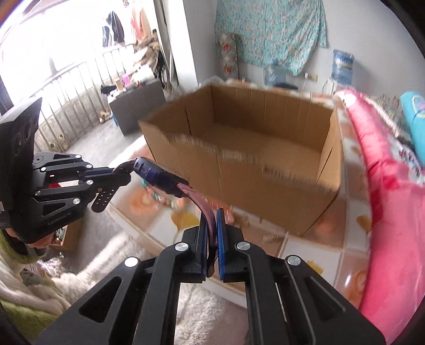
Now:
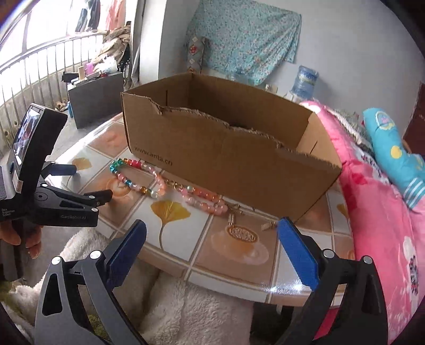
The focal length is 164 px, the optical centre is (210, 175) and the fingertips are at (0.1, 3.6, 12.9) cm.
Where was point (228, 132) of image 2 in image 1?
[218, 158]
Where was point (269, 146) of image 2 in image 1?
[255, 170]
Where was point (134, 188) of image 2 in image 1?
[159, 200]
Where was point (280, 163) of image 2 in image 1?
[270, 184]
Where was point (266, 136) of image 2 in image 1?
[250, 162]
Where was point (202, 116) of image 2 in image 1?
[196, 145]
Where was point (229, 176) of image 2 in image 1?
[232, 190]
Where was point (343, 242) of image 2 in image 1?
[355, 261]
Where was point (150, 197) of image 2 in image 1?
[171, 208]
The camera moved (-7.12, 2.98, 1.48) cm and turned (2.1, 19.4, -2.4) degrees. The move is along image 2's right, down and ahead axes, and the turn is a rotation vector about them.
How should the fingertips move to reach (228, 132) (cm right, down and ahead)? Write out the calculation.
Same point in image 1: (218, 158)
Lens distortion: small
With the camera's turn undone = (218, 158) rotated by (-2.1, -19.4, 2.4) degrees = (162, 163)
Shift in x = 162 - 228 = -66 px
Pixels from centre = 162 - 210 = -48 px
Depth = (focal length * move right - pixels from centre * move ahead) / shift = (164 * (-7.12) - (-48) * 1.48) / (-66) = (-1167.68 - (-71.04)) / (-66) = -1096.64 / (-66) = 16.6 cm
Right of the camera = (x - centre x) * depth / focal length = (228 - 210) * 16.6 / 164 = 1.8 cm
Down from the camera = (y - centre y) * depth / focal length = (132 - 175) * 16.6 / 164 = -4.4 cm
Offset = (right, down, depth) - fingertips = (1.8, -4.4, 16.6) - (0.1, 3.6, 12.9) = (1.7, -8.0, 3.7) cm
Between the fingers? no
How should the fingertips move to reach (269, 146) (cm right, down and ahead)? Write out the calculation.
Same point in image 1: (255, 170)
Lens distortion: small
With the camera's turn undone = (255, 170) rotated by (-2.1, -19.4, 2.4) degrees = (198, 177)
Shift in x = 198 - 269 = -71 px
Pixels from centre = 198 - 210 = -12 px
Depth = (focal length * move right - pixels from centre * move ahead) / shift = (164 * (-7.12) - (-12) * 1.48) / (-71) = (-1167.68 - (-17.76)) / (-71) = -1149.92 / (-71) = 16.2 cm
Right of the camera: about 6.2 cm
Down from the camera: about -3.0 cm
Offset = (right, down, depth) - fingertips = (6.2, -3.0, 16.2) - (0.1, 3.6, 12.9) = (6.1, -6.6, 3.3) cm
Between the fingers? no
